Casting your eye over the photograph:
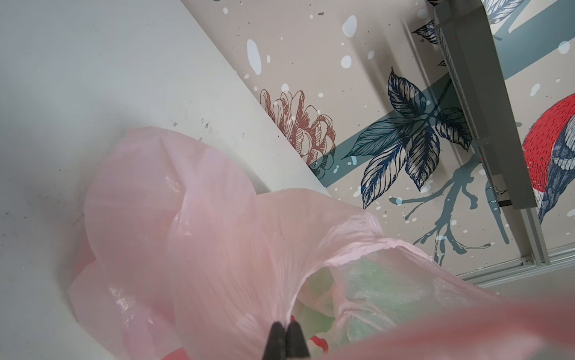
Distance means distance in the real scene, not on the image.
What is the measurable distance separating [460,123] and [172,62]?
0.62 meters

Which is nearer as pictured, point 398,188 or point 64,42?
point 64,42

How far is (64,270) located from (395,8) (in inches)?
24.00

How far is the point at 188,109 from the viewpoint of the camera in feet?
1.24

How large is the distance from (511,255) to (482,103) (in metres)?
0.66

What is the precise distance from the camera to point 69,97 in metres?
0.24

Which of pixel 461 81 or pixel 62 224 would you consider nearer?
pixel 62 224

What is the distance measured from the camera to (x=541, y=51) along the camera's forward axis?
51.4 centimetres

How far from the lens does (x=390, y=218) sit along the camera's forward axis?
0.79 meters

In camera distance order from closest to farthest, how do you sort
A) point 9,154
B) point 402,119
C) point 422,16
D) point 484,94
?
point 9,154, point 484,94, point 422,16, point 402,119

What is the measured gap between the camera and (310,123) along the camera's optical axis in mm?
636

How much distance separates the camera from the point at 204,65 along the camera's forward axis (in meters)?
0.47

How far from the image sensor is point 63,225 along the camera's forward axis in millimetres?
193

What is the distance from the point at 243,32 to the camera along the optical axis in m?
0.54

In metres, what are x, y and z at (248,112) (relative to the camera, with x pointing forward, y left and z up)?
(0.535, 0.082, 0.132)

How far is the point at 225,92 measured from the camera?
0.49 m

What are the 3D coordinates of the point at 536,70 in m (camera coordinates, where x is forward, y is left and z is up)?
(0.534, -0.510, 0.208)

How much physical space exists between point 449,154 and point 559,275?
49.9 cm

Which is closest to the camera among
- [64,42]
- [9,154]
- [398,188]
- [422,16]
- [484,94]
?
[9,154]

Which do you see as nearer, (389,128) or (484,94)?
(484,94)

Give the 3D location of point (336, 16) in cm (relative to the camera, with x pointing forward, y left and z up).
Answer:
(51.3, -9.6, 30.1)

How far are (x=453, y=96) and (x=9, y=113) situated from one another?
2.336 ft

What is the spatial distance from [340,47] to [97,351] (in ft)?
1.90
